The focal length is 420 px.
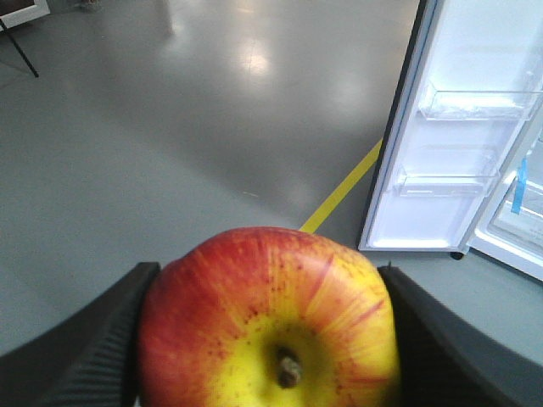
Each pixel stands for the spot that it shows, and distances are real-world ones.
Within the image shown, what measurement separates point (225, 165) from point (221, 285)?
1860 millimetres

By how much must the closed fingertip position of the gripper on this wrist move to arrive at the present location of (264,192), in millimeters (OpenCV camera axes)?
(-23, -17, 1688)

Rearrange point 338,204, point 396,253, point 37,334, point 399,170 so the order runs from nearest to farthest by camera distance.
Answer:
point 399,170
point 37,334
point 396,253
point 338,204

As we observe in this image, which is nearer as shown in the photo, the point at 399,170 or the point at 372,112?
the point at 399,170

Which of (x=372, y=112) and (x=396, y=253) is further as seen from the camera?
(x=372, y=112)

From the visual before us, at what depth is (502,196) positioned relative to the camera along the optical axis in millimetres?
1372

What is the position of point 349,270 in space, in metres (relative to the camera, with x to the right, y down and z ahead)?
(0.019, 0.019, 0.098)

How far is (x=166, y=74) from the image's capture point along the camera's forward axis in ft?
8.347

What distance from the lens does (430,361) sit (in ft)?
0.266

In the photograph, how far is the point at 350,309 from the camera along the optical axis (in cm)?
9.4

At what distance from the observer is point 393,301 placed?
101 mm

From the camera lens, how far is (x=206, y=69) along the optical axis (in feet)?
8.512

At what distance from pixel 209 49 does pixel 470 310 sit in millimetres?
2205

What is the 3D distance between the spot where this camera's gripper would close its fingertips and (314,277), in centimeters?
3.0

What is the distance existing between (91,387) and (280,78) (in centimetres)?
255.7

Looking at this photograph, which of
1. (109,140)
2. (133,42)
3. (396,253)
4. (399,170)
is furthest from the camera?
(133,42)

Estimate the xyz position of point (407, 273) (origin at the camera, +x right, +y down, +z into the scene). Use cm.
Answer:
(49.1, 29.8, 149.5)

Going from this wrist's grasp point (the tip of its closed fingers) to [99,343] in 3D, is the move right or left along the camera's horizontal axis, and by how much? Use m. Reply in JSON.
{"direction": "left", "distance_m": 0.031}

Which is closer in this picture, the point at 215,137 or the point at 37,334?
the point at 37,334

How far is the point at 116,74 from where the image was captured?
8.309 ft

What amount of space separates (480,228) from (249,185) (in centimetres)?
92.5

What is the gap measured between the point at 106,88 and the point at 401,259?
73.15 inches

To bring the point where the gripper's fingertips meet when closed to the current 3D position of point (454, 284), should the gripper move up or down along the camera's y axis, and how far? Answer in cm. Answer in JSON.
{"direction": "down", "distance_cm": 30.4}

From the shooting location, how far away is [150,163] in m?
1.942

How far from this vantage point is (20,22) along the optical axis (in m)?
2.817

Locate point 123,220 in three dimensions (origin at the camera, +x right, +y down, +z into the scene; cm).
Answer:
(-58.6, 12.1, 168.7)

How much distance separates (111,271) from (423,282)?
1106 millimetres
